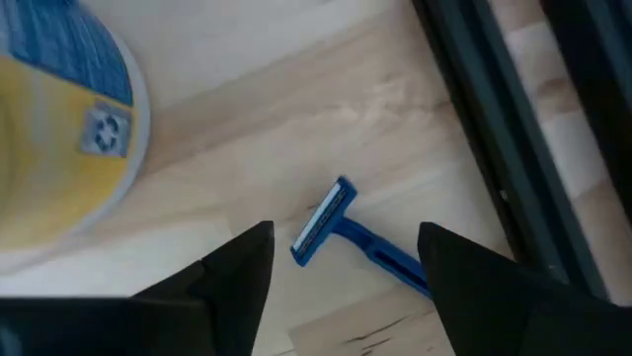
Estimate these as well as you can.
Say whether the spot at <115, 152> sits closer to the lens than the spot at <84, 259> does. Yes
What's the range from the camera to the blue razor seen at <356, 232>? Roughly 139 millimetres from the viewpoint.
distance from camera to the spot at <471, 331>? About 76 millimetres from the camera.
